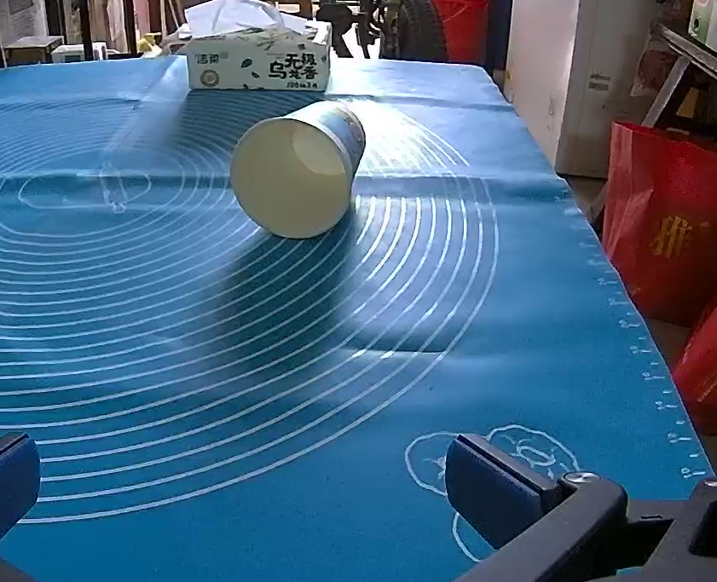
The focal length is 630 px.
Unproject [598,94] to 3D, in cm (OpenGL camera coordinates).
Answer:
(59.7, 47.1, -142.8)

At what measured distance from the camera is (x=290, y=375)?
271 mm

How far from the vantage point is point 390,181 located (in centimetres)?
43.4

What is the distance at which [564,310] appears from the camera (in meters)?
0.323

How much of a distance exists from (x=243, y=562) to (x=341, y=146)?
0.220m

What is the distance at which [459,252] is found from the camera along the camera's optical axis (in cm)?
36.3

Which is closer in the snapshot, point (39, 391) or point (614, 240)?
point (39, 391)

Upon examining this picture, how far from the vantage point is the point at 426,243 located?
368 millimetres

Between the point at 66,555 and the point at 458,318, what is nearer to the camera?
the point at 66,555

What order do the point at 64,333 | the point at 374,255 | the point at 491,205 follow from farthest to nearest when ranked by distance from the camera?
1. the point at 491,205
2. the point at 374,255
3. the point at 64,333

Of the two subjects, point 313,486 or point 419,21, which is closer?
point 313,486

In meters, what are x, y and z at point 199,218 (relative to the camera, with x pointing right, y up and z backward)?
(-0.096, 0.044, -0.378)

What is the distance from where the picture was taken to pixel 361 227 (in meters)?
0.379

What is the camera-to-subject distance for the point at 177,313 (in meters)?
0.302

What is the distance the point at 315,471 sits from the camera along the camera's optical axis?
0.231 meters

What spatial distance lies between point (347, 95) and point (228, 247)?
0.282m

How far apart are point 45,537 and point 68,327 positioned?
12.2cm

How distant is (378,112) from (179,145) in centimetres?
17.9

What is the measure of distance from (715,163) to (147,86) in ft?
2.923

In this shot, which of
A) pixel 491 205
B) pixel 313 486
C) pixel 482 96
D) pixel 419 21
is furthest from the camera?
pixel 419 21

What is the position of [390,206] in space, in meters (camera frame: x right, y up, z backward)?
(0.021, 0.053, -0.403)

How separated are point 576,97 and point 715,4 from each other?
1.822 feet

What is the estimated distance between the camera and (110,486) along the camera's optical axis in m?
0.214
